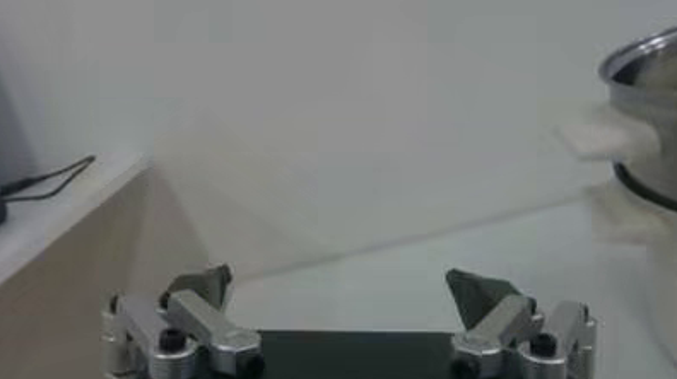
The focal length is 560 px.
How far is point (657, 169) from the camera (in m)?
0.338
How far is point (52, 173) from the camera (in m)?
0.749
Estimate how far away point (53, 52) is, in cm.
71.0
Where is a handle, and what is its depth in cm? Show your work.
Position in the image: (604, 135)
Endpoints: (558, 129), (658, 137)
Apparent size = √((658 - 558)² + (137 - 129)²) = 100 px
Real size ≈ 6.4 cm
Depth = focal length · real size / apparent size = 560 · 6.4 / 100 = 35.8 cm
